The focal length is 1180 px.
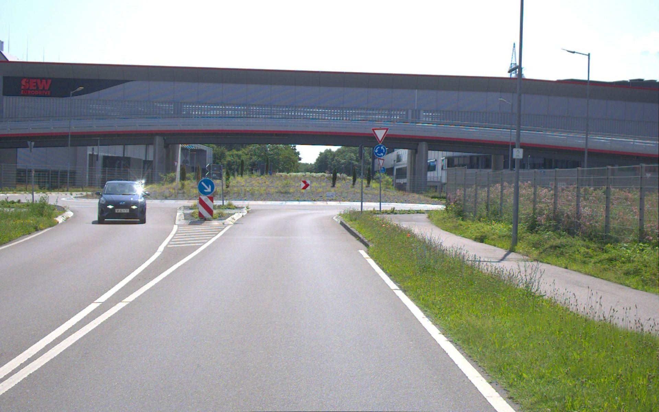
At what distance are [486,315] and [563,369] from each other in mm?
4008

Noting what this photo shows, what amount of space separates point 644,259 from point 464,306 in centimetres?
828

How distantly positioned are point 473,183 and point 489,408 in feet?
125

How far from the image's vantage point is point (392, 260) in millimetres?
21567

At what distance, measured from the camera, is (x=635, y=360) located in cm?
867

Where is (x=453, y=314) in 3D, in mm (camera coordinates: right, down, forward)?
(1375, 1220, 12794)

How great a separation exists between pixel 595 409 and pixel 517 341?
10.3ft

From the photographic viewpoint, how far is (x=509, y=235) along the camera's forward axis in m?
32.2

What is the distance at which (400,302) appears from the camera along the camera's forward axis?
14.7m

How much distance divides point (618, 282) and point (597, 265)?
91.5 inches

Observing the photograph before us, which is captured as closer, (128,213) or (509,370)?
(509,370)

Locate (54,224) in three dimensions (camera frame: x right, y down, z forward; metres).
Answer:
(-8.30, 0.67, 35.69)

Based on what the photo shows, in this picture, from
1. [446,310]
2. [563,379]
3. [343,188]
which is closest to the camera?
[563,379]

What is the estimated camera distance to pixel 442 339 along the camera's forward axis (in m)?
11.2

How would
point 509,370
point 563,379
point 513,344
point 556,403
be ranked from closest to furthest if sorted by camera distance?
point 556,403 → point 563,379 → point 509,370 → point 513,344

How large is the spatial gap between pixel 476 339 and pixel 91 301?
222 inches

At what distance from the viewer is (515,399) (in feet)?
26.8

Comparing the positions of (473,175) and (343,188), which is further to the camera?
(343,188)

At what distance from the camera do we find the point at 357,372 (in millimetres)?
9299

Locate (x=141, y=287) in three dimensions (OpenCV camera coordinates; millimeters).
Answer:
(-2591, 1194, 16436)

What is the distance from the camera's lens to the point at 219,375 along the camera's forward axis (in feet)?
30.1

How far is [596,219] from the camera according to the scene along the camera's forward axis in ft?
87.6

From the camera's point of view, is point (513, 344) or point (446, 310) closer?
point (513, 344)
